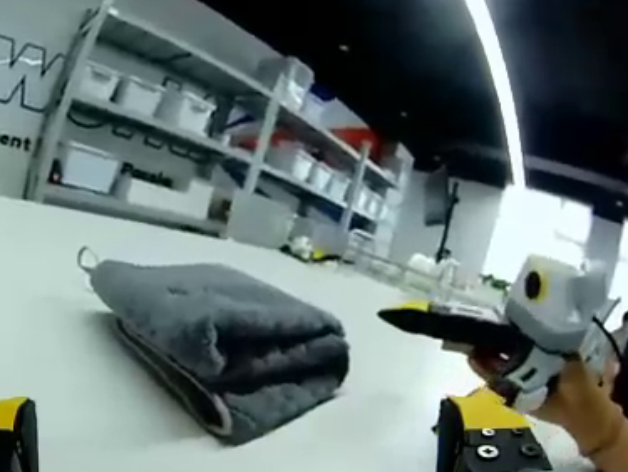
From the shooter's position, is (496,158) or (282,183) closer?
(282,183)

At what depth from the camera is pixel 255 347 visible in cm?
21.3

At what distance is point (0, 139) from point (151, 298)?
2466 mm

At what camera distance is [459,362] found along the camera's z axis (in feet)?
1.766

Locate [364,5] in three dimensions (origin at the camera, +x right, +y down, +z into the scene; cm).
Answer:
(51.4, -186.2, 246.6)

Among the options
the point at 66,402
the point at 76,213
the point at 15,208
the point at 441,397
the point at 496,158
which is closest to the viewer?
the point at 66,402

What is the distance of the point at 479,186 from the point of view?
588.1 centimetres

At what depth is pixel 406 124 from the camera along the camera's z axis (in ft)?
15.872

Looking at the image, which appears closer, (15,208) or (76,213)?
(15,208)

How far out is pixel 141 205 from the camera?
2.171 m

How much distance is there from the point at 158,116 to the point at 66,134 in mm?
704

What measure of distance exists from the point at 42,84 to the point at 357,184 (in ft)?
10.348

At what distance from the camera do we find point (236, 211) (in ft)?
7.803

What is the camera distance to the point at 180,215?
2.385 m

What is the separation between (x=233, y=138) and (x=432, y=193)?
6.114ft

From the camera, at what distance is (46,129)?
1.820 m

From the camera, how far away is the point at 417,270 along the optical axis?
1213 millimetres

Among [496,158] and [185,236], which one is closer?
[185,236]

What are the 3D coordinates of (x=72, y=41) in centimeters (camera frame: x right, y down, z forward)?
(-161.3, -144.2, 181.5)

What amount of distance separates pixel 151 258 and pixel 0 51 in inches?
89.88

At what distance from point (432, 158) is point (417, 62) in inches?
110.88

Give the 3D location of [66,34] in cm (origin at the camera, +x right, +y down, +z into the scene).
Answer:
(-164.4, -148.5, 175.8)

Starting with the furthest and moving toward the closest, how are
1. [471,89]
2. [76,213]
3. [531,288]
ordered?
[471,89] → [76,213] → [531,288]
